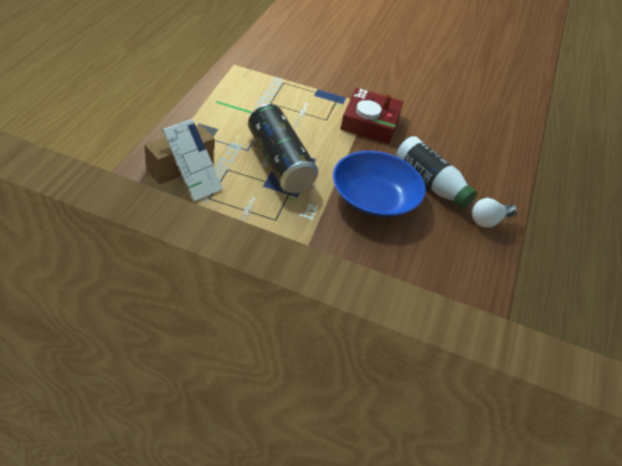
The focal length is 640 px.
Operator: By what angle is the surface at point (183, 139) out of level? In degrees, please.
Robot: 41
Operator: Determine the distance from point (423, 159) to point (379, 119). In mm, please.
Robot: 108
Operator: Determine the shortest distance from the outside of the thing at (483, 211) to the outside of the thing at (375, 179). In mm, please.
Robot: 68
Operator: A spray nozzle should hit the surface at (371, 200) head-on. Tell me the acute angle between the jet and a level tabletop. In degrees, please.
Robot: 90
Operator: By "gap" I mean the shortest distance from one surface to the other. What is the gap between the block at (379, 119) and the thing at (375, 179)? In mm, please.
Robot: 62
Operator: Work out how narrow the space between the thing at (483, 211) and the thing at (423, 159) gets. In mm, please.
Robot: 10
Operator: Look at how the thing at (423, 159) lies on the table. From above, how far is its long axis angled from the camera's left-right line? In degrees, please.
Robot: 52
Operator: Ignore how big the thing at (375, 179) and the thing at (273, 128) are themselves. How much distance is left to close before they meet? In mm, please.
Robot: 19
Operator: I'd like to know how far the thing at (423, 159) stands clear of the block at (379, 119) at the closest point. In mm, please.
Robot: 37
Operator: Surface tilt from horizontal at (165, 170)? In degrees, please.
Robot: 90
